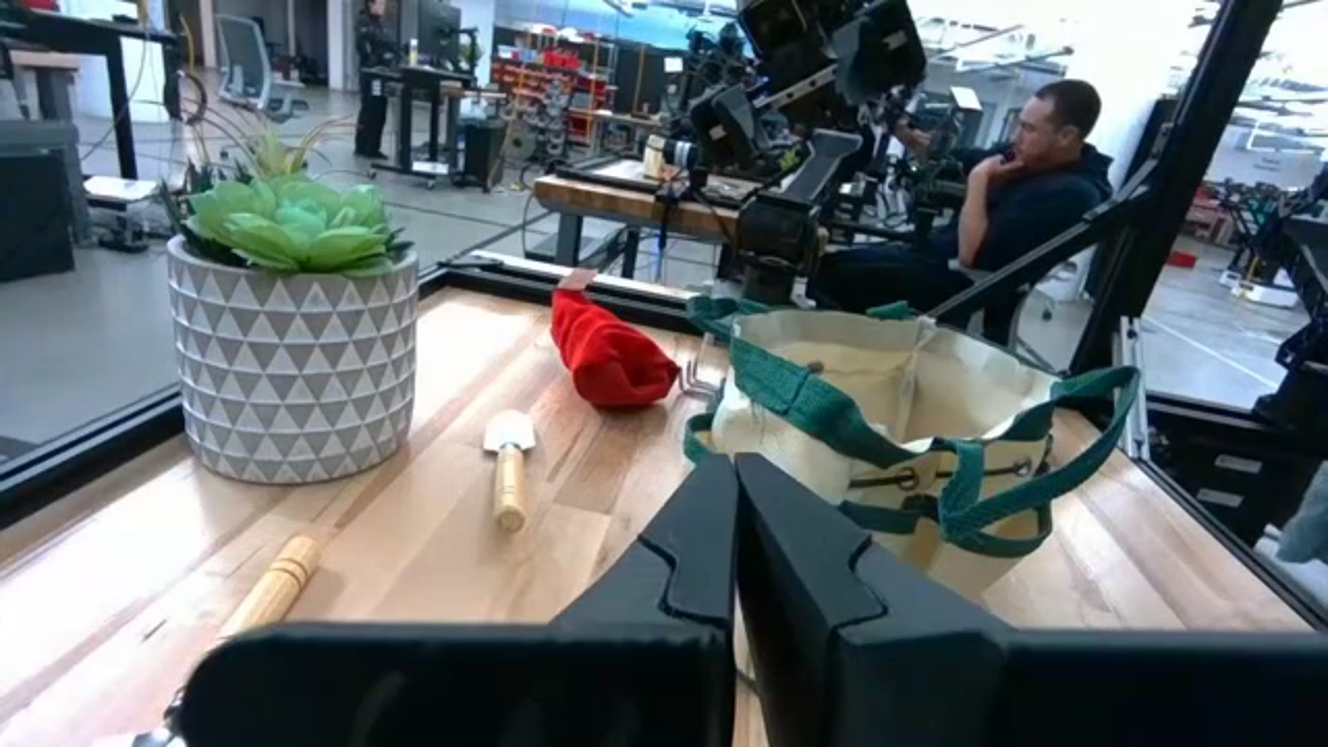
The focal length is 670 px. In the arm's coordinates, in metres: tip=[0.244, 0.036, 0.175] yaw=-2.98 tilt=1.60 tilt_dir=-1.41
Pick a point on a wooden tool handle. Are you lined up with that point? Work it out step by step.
Wooden tool handle: pixel (509, 476)
Spot straight below the gripper: below the picture
Offset right in the picture ≈ -0.086 m
Offset up in the picture ≈ 0.270 m
Picture right, in the arm's axes = (cos(yaw), sin(yaw)) = (cos(-2.98), sin(-2.98)) = (-0.987, -0.161)
Picture up, in the arm's axes = (-sin(yaw), cos(yaw)) = (0.161, -0.987)
Move = offset right × picture right + offset up × picture up = -0.086 × (-0.987, -0.161) + 0.270 × (0.161, -0.987) = (0.128, -0.253) m
Goal = tip + move = (0.244, 0.036) + (0.128, -0.253) = (0.372, -0.217) m
Length of the move = √(0.128² + (-0.253)²) = 0.284 m
Lined up (within 0.02 m)? 0.284 ≥ 0.02, so no
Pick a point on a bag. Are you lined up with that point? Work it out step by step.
Bag: pixel (893, 407)
Spot straight below the gripper: below the picture
Offset right in the picture ≈ 0.107 m
Offset up in the picture ≈ 0.207 m
Picture right, in the arm's axes = (cos(yaw), sin(yaw)) = (cos(-2.98), sin(-2.98)) = (-0.987, -0.161)
Picture up, in the arm's axes = (-sin(yaw), cos(yaw)) = (0.161, -0.987)
Move = offset right × picture right + offset up × picture up = 0.107 × (-0.987, -0.161) + 0.207 × (0.161, -0.987) = (-0.072, -0.222) m
Goal = tip + move = (0.244, 0.036) + (-0.072, -0.222) = (0.172, -0.186) m
Length of the move = √((-0.072)² + (-0.222)²) = 0.233 m
Lined up (within 0.02 m)? 0.233 ≥ 0.02, so no
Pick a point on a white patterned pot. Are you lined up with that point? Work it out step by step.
White patterned pot: pixel (297, 341)
Spot straight below the gripper: below the picture
Offset right in the picture ≈ -0.202 m
Offset up in the picture ≈ 0.252 m
Picture right, in the arm's axes = (cos(yaw), sin(yaw)) = (cos(-2.98), sin(-2.98)) = (-0.987, -0.161)
Picture up, in the arm's axes = (-sin(yaw), cos(yaw)) = (0.161, -0.987)
Move = offset right × picture right + offset up × picture up = -0.202 × (-0.987, -0.161) + 0.252 × (0.161, -0.987) = (0.240, -0.216) m
Goal = tip + move = (0.244, 0.036) + (0.240, -0.216) = (0.484, -0.180) m
Length of the move = √(0.240² + (-0.216)²) = 0.323 m
Lined up (within 0.02 m)? 0.323 ≥ 0.02, so no
